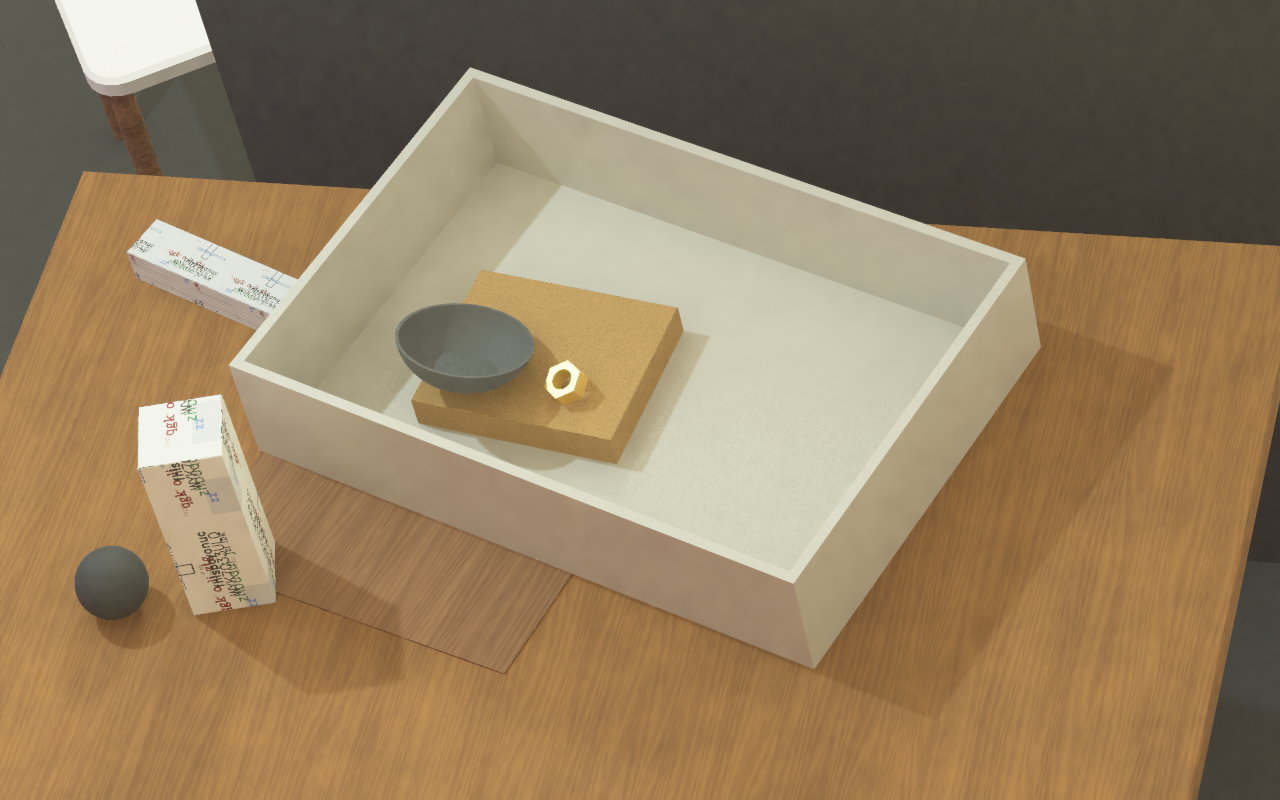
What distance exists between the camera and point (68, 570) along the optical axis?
468.9cm

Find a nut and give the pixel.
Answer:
[558, 379]

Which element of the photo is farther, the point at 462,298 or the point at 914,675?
the point at 462,298

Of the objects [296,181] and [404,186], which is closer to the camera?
[404,186]

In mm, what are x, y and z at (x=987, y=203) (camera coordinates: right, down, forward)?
(353, -199, 5253)

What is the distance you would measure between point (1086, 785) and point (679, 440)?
546 millimetres

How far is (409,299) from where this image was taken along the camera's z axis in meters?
4.826

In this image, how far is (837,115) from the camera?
204.82 inches

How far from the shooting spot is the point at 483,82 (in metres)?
4.831

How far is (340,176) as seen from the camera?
17.926ft

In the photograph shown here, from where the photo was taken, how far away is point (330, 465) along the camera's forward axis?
15.371 feet

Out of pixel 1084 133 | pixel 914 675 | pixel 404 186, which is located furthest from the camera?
pixel 1084 133

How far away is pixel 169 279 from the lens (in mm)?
4871

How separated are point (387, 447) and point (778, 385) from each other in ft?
1.191

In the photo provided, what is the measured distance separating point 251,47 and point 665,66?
44.6cm

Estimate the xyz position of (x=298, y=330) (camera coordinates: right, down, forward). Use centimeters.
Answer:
(-31.1, -6.3, 471.4)

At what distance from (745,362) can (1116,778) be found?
59.1 cm

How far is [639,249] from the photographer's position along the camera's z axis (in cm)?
481.7
